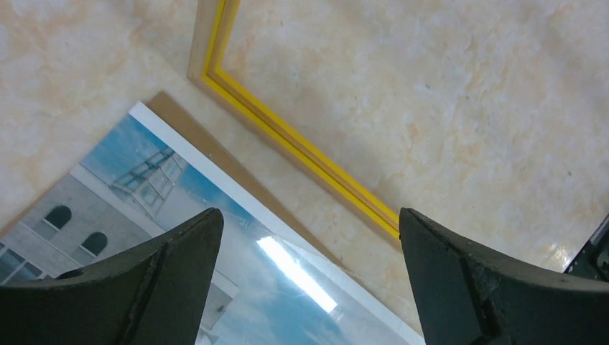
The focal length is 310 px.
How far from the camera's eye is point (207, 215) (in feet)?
0.420

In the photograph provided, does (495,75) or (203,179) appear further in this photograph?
(495,75)

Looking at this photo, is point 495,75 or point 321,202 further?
point 495,75

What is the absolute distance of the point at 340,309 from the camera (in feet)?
1.057

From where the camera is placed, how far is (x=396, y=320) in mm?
338

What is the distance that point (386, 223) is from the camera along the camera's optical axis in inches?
13.46

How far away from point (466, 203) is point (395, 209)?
0.310 ft

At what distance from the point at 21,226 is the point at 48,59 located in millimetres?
145

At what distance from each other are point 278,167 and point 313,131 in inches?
2.11

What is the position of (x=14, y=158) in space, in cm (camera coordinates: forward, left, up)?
(26.1, 25.1, 1.2)

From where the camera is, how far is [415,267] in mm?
122

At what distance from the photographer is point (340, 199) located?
1.084 ft

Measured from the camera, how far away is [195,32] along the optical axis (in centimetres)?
30.1

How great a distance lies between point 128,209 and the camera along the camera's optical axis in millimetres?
278

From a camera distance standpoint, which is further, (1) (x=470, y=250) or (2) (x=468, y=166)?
(2) (x=468, y=166)

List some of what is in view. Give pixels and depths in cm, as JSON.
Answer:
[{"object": "brown backing board", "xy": [188, 118], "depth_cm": 29.5}]

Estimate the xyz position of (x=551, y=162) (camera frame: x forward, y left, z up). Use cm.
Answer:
(40.2, -31.6, 1.4)

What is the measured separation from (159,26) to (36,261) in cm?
23.4
